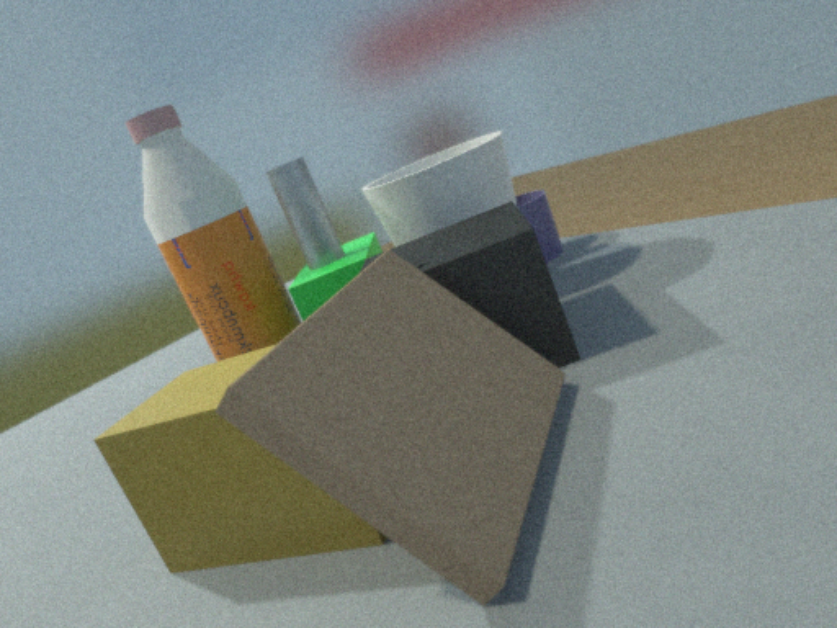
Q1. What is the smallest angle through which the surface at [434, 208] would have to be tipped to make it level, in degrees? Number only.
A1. 82

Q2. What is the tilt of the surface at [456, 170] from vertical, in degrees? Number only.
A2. 8

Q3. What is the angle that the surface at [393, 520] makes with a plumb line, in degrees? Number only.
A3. 0

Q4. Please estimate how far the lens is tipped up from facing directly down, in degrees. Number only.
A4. 75

